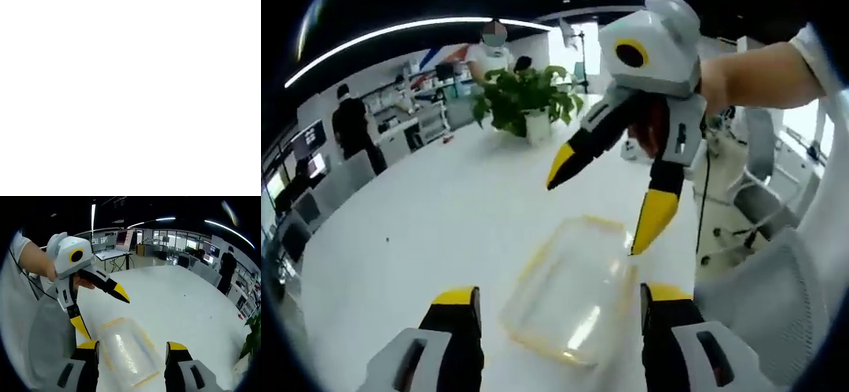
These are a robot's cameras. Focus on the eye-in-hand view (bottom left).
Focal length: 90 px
point (163,283) camera depth (centimeters): 54.3
point (192,311) or the box near (126,353) nearer camera: box near (126,353)
point (131,313) camera range (centimeters): 35.0
the box near (126,353) to point (100,294) straight line (centimeters): 33.6
range to point (100,294) (centimeters): 45.1
